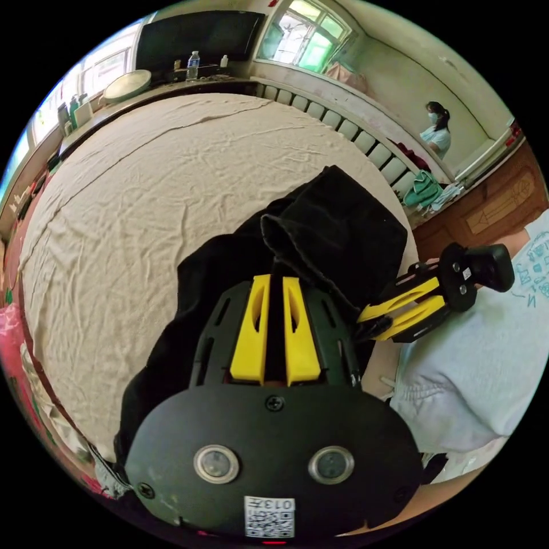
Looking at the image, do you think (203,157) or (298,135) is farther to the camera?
(298,135)

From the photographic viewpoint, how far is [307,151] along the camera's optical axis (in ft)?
1.445

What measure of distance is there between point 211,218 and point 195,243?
0.058 metres

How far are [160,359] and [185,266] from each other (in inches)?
4.72

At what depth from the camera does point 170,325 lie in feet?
0.539

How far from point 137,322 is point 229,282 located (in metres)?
0.164

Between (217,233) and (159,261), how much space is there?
109 mm

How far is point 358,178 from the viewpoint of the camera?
0.481 metres

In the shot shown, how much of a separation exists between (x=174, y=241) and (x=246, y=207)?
0.149 metres

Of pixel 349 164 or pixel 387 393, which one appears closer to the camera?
pixel 387 393

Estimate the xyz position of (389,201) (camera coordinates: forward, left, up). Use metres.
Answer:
(0.507, -0.451, 0.314)

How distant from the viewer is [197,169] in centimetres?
29.2

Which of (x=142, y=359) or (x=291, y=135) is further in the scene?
(x=291, y=135)

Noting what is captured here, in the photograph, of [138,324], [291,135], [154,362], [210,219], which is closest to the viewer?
[154,362]

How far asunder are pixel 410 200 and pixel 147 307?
1.516 meters

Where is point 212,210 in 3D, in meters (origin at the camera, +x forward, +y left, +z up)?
(0.273, 0.121, 0.129)

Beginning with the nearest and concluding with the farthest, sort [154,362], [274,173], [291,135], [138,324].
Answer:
1. [154,362]
2. [138,324]
3. [274,173]
4. [291,135]

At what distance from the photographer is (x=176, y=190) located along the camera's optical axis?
10.36 inches

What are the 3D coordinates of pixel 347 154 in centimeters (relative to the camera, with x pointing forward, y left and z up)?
(53.7, -30.9, 54.4)

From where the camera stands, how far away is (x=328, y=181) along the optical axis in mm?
320

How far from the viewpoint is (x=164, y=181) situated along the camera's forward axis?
0.854ft

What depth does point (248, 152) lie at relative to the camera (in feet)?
1.168

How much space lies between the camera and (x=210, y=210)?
272 millimetres
